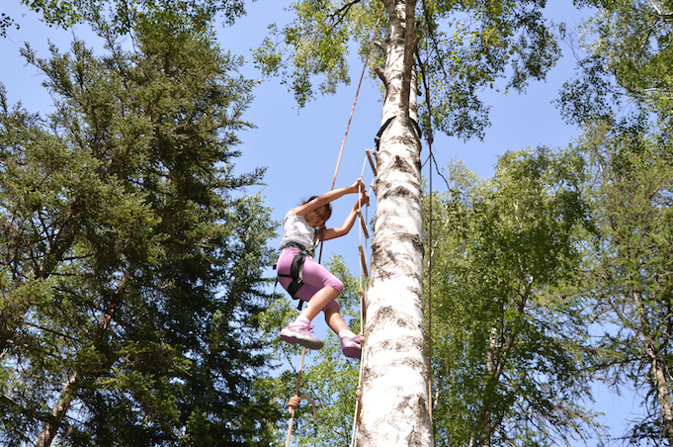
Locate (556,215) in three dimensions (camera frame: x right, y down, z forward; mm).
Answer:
(4360, -165, 9370)

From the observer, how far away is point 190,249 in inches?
396

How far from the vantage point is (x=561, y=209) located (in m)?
9.32

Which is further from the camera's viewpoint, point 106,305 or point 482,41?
point 106,305

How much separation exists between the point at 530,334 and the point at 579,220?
8.35 ft

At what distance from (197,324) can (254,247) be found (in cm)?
295

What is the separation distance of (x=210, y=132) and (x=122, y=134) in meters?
3.39

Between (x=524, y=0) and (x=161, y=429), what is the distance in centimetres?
939

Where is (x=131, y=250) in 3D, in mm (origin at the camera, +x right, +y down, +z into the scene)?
(-3247, 432, 7633)

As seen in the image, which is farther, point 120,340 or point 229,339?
point 229,339

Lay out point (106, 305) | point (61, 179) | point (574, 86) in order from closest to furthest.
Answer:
point (61, 179) < point (106, 305) < point (574, 86)

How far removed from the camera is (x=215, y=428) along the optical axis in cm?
901

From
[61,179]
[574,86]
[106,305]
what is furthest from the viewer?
[574,86]

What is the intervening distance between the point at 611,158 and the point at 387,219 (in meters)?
12.7

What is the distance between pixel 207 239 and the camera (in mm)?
10294

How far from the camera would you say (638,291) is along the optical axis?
9145 millimetres

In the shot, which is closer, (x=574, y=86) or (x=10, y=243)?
(x=10, y=243)

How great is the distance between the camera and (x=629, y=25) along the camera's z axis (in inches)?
415

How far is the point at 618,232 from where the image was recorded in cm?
995

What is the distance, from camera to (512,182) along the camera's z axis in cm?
1276

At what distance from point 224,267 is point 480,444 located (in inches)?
268

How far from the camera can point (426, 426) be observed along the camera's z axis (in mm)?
1845

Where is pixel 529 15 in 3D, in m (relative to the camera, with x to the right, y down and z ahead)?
(3.19, -3.44, 7.86)
